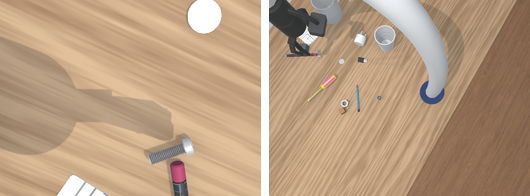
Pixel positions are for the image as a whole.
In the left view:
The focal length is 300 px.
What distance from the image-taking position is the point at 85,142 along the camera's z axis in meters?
0.22

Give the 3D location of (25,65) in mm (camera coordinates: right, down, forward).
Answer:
(-71, -22, 210)

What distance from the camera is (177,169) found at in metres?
0.21

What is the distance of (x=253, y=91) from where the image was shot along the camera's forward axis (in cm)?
20.1

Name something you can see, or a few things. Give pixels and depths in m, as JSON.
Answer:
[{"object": "bolt", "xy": [173, 152], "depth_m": 0.205}, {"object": "coin", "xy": [204, 15], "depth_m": 0.191}]

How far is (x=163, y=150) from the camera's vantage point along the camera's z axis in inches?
8.29

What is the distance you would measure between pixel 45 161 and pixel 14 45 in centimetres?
8.4

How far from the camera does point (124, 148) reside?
21.8 centimetres

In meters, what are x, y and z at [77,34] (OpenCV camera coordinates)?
(-0.034, -0.041, 0.202)

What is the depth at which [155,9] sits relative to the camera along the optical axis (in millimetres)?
195

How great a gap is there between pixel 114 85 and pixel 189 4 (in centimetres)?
7.2

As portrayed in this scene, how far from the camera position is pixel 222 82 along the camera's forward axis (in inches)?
7.93

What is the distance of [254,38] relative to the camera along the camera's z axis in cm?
19.3
